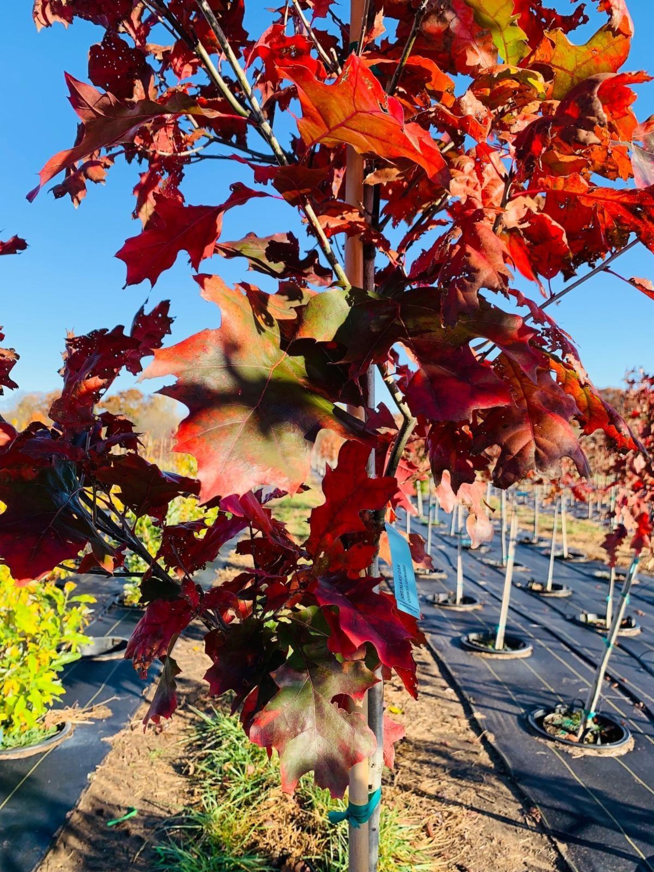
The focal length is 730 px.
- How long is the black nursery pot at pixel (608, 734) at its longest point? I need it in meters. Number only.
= 0.394
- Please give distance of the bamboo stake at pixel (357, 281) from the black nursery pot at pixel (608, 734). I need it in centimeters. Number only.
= 243.1
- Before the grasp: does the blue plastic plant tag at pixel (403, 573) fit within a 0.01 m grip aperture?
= No.
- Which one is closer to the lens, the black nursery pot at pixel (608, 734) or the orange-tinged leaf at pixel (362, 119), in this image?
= orange-tinged leaf
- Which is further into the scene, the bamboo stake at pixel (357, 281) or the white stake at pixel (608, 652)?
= white stake
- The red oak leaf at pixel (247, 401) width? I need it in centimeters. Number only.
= 13.7
